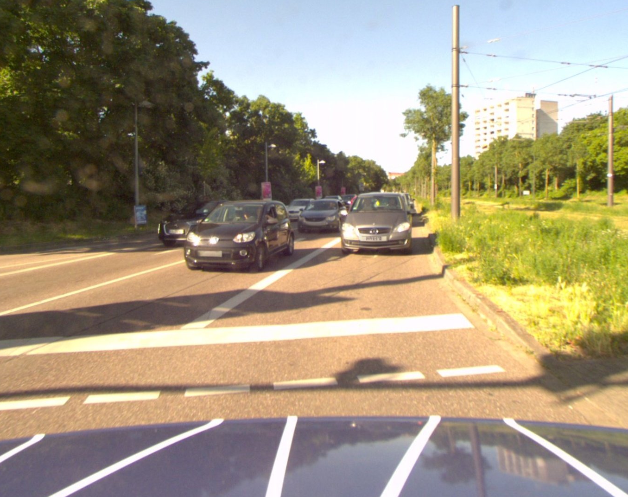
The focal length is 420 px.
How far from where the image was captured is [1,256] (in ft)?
41.9

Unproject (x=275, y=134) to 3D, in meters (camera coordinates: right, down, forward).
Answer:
(-3.75, -10.96, 39.48)

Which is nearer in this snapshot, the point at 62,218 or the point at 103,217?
the point at 62,218

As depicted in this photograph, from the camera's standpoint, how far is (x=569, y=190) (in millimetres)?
72179

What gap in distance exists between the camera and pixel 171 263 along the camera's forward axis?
10.7 m

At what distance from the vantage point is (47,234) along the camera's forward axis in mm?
16836

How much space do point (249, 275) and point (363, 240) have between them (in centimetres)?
335

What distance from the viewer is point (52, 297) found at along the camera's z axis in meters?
7.10

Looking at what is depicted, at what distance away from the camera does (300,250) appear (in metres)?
12.9

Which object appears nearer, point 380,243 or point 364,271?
point 364,271

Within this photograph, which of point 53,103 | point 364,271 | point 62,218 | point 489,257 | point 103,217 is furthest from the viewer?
point 103,217

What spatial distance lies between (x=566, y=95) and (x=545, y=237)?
9.72 m

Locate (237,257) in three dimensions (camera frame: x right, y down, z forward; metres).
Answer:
(-1.50, 0.16, 8.12)

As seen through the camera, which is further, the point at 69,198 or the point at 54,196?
the point at 69,198

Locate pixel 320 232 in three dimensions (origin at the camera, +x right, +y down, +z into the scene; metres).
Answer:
(0.20, -0.77, 18.49)

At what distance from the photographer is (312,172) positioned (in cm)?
5217

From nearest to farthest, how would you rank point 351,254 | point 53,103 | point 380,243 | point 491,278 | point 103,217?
point 491,278
point 380,243
point 351,254
point 53,103
point 103,217

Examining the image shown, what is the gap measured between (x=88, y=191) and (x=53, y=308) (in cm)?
1923

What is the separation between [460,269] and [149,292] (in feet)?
18.0

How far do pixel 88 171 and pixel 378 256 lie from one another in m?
16.4

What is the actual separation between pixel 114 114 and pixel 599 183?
72.9 meters

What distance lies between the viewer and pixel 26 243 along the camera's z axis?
47.1 feet

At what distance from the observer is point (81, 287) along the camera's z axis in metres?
8.07
